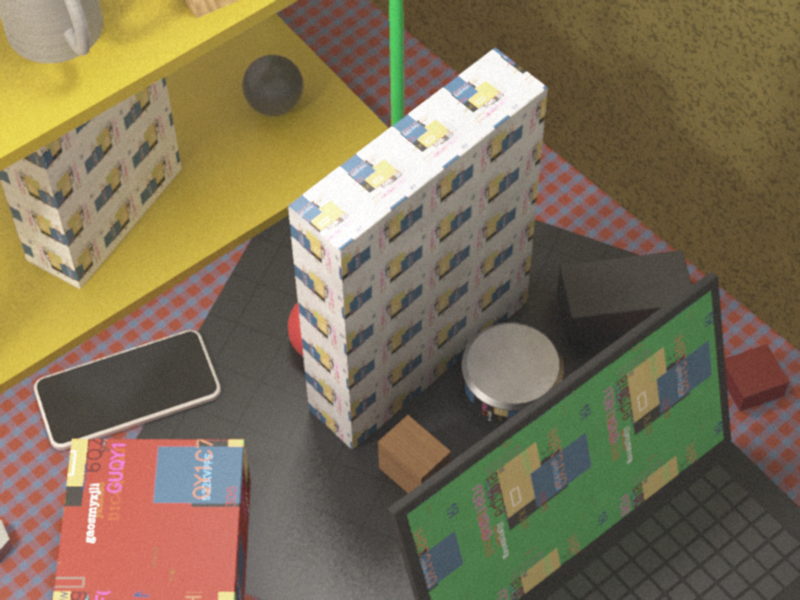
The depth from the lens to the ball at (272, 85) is 1.62 m.
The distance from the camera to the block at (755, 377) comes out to 1.50 m.
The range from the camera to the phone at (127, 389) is 1.52 m.
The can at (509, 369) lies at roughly 1.49 m from the camera.
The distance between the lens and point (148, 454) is 1.41 m.
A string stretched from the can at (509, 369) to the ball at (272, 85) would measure 0.35 m.
